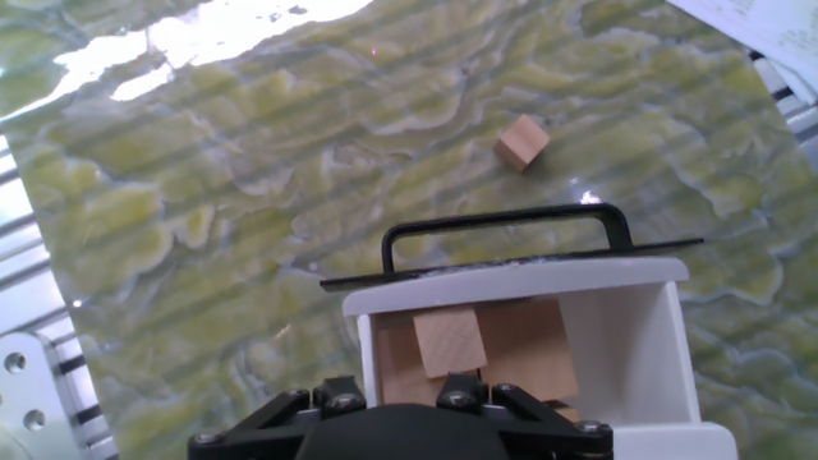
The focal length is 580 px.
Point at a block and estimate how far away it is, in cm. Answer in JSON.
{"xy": [524, 141], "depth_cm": 45.7}
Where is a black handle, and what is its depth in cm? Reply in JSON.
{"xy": [603, 211], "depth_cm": 34.3}
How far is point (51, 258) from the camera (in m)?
0.46
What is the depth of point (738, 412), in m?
0.46
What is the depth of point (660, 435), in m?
0.28
